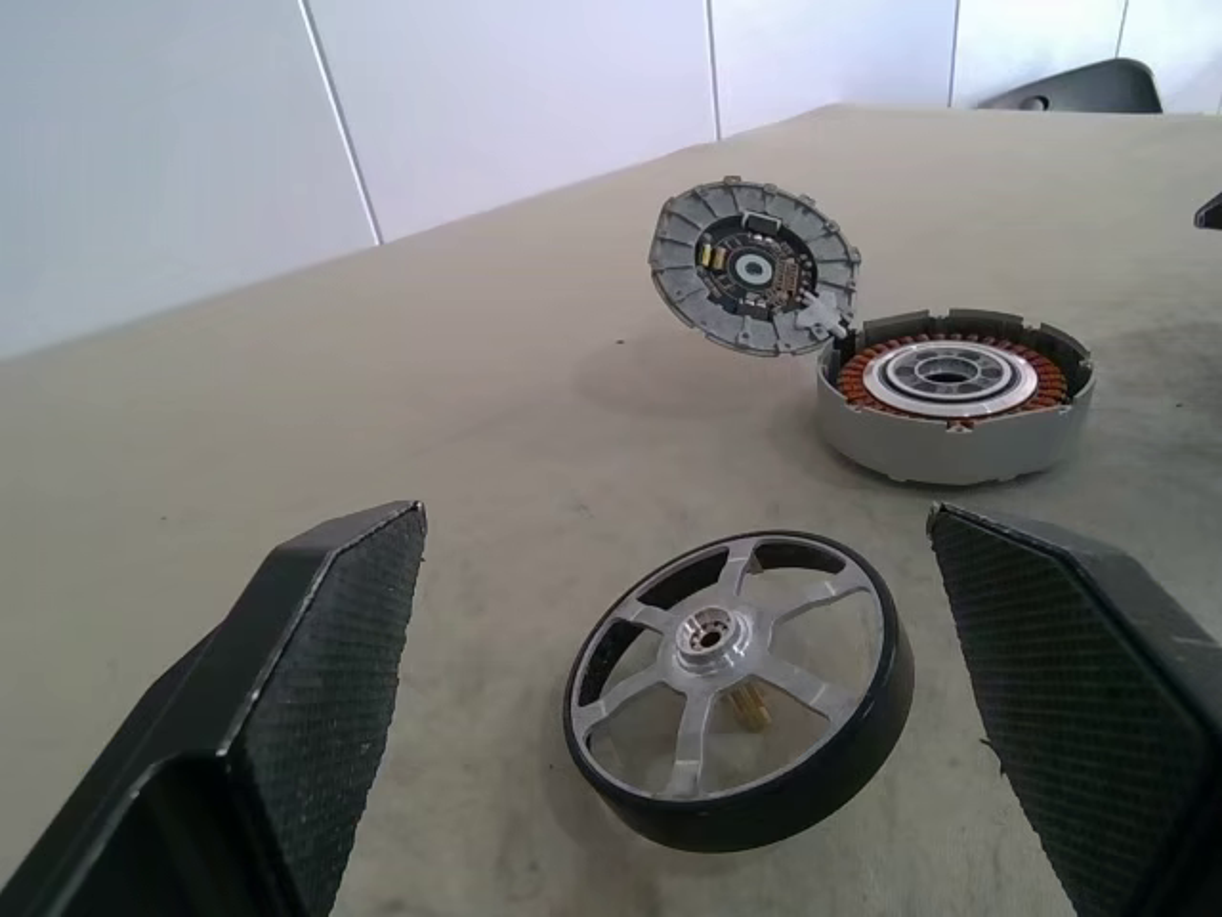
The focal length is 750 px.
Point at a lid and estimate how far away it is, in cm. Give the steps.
Location: (753, 266)
Edge pixels: (654, 242), (854, 292)
Apparent size = sqrt((854 - 654)^2 + (292 - 242)^2) = 206 px
True size: about 8.4 cm
Depth = focal length * true size / apparent size = 750 * 8.4 / 206 = 30.6 cm
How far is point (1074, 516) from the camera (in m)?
0.227
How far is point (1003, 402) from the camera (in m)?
0.248
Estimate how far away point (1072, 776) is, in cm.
7.2
